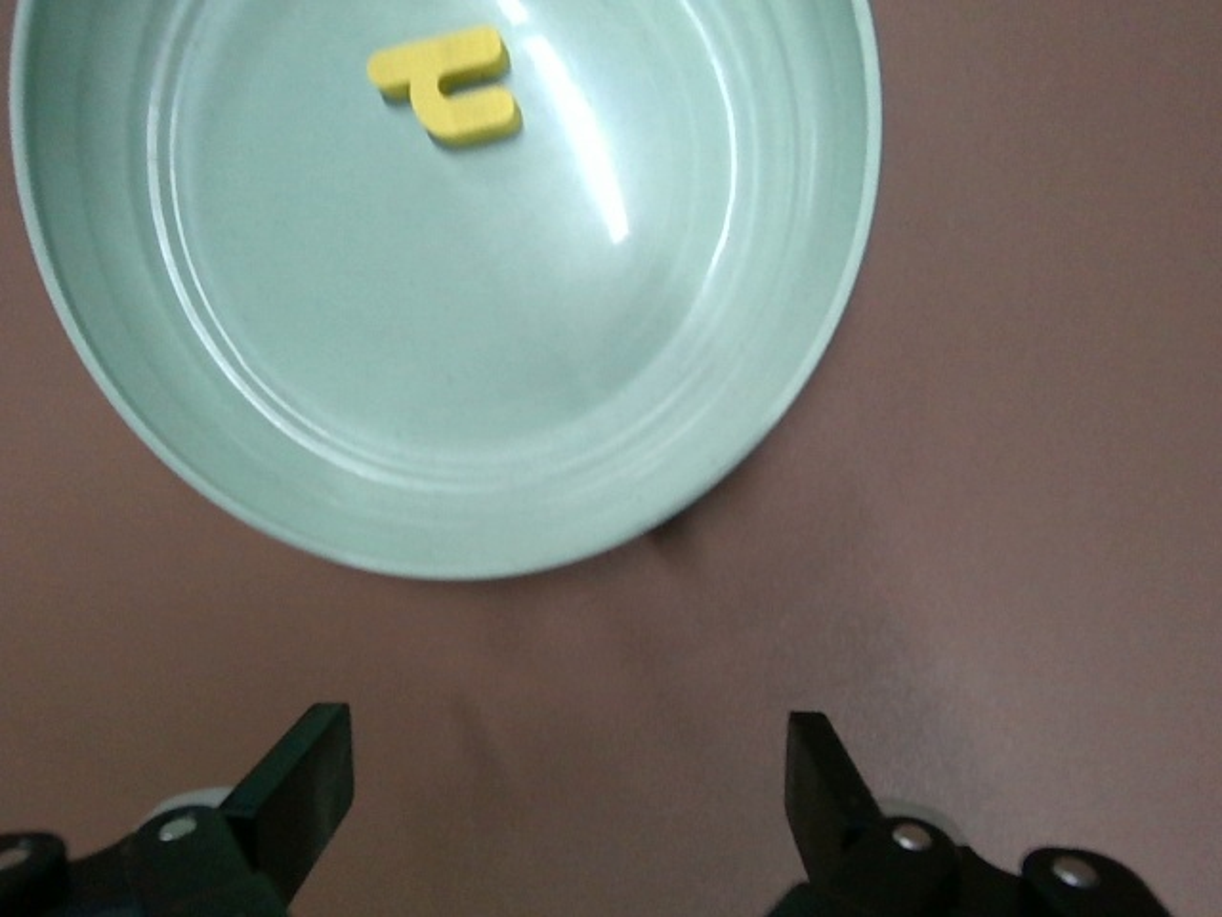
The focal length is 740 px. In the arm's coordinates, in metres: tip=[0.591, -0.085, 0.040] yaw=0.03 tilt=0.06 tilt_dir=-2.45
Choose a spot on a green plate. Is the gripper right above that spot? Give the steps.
Green plate: at (426, 358)
Spot straight below the gripper: (588, 666)
Error right in the image ≈ -0.039 m
Error up in the image ≈ 0.086 m
Image right, in the arm's axes = (cos(yaw), sin(yaw)) = (cos(0.03), sin(0.03)) = (1.000, 0.030)
Image up, in the arm's axes = (-sin(yaw), cos(yaw)) = (-0.030, 1.000)
Move = error right · image right + error up · image up = -0.039 · (1.000, 0.030) + 0.086 · (-0.030, 1.000) = (-0.042, 0.085) m
New position = tip + move = (0.591, -0.085) + (-0.042, 0.085) = (0.549, 0.000) m
Distance to move = √((-0.042)² + 0.085²) = 0.095 m
Lined up (within 0.02 m)? 0.095 ≥ 0.02, so no
